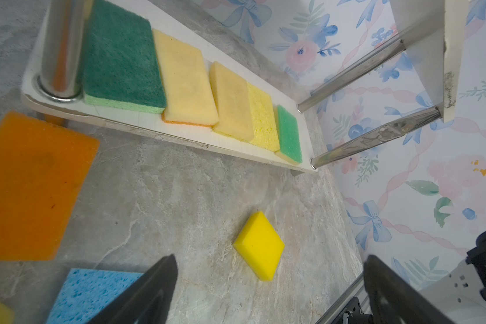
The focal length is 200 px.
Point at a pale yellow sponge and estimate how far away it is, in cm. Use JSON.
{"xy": [191, 106], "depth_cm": 25.4}
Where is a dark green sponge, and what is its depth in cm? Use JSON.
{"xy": [121, 81], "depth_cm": 19.9}
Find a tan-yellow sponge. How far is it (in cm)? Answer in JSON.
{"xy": [265, 140], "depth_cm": 36.1}
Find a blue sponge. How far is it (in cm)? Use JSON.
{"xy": [90, 288], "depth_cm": 18.2}
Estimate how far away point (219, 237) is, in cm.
31.4
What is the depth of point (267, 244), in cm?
35.1
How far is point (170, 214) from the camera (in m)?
0.270
